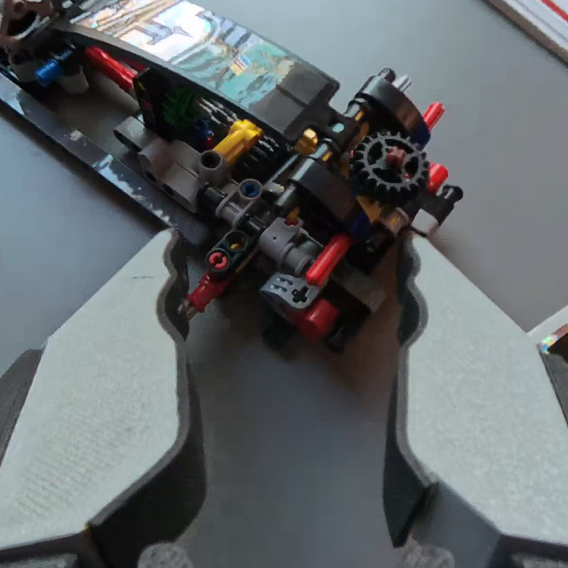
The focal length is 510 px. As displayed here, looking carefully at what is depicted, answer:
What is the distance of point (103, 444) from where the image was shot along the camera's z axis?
0.243 feet

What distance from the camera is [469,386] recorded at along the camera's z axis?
0.275 feet

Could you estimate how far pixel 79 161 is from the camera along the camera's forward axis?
0.601 ft

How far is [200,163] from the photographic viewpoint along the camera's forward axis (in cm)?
15.6

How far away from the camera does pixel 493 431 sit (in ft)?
0.249

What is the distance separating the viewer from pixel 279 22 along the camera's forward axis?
220 millimetres

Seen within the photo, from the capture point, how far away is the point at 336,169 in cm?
13.7

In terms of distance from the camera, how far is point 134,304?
0.341 feet

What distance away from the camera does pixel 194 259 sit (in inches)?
6.77
